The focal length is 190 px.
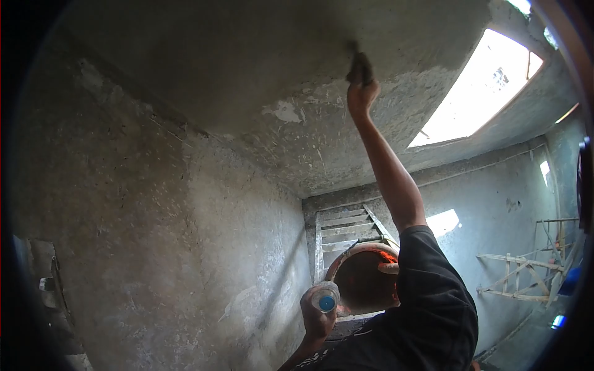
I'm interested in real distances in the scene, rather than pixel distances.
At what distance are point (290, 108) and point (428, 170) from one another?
2.123 meters

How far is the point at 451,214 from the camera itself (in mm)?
1882

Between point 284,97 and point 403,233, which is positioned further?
point 284,97

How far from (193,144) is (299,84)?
0.374 m

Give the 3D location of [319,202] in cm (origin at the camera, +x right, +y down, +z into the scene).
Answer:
(22.8, 20.6, 221.7)

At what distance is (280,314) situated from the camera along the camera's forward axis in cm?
93.4

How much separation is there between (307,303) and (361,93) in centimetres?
47.5

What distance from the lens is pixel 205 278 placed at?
46.8cm

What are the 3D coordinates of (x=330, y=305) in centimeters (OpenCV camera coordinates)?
(5.9, 23.4, 31.5)

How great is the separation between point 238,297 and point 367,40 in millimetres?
905

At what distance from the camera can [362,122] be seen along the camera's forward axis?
0.379 m

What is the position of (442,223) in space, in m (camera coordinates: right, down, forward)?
(1.839, 0.498, 1.923)

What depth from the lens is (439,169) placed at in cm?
194.5

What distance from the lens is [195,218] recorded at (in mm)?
493

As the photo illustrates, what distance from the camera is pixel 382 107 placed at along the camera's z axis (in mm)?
648

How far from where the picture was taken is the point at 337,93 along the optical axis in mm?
547

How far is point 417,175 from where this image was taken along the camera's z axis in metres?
1.985

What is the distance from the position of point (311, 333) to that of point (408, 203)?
38.0 centimetres

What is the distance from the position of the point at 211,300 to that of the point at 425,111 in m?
1.128
